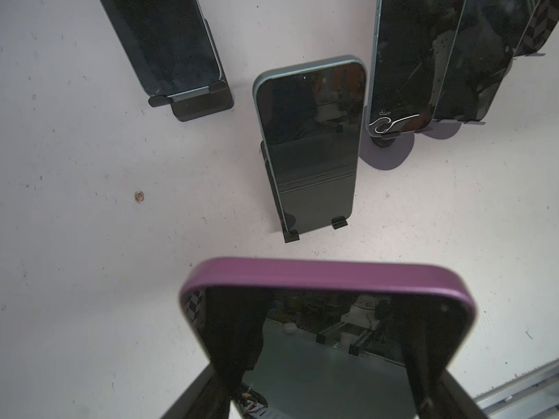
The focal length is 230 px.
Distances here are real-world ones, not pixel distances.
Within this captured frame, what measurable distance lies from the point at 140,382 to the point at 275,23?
0.434 m

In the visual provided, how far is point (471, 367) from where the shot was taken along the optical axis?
23.4 centimetres

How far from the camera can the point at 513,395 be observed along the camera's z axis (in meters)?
0.223

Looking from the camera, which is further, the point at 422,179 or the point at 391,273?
the point at 422,179

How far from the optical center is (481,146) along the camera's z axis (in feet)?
0.952

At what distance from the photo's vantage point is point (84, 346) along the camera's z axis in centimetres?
26.9

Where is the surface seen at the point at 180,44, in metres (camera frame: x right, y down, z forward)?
(-0.087, -0.139, 0.246)

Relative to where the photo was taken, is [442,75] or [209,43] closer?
[442,75]

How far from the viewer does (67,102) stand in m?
0.328

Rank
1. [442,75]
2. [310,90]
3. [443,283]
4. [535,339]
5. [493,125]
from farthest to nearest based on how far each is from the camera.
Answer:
[493,125] > [535,339] > [442,75] > [310,90] > [443,283]

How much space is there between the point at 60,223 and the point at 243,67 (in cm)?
26.9

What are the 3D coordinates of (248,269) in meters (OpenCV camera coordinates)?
(-0.008, 0.016, 0.066)

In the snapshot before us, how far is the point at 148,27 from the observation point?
9.39 inches

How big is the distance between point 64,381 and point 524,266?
53.9cm

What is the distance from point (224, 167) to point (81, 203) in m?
0.160

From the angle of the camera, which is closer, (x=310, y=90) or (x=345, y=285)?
(x=345, y=285)

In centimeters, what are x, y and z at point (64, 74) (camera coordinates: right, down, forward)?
(-24.6, -14.5, 33.6)

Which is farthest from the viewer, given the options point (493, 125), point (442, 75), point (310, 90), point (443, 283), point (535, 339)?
point (493, 125)

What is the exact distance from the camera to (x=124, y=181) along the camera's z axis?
0.304 metres

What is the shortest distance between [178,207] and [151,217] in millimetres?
31

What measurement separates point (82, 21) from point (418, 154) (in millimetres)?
445

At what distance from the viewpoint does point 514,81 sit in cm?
30.8

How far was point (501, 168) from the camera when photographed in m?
0.282
